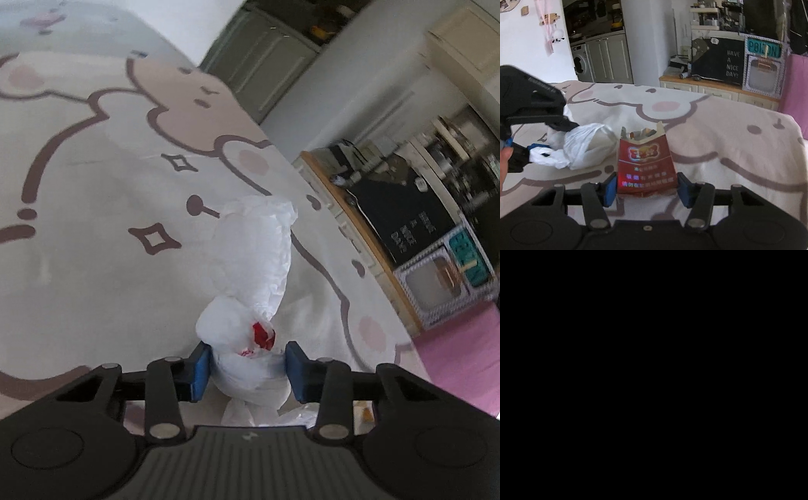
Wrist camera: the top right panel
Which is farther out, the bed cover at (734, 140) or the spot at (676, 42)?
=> the spot at (676, 42)
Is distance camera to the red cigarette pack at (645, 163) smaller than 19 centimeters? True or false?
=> true
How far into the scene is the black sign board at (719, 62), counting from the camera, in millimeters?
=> 1624 millimeters
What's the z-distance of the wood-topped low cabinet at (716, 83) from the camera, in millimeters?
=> 1735 millimeters
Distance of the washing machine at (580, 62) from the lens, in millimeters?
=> 2665 millimeters
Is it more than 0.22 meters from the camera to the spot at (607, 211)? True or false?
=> false
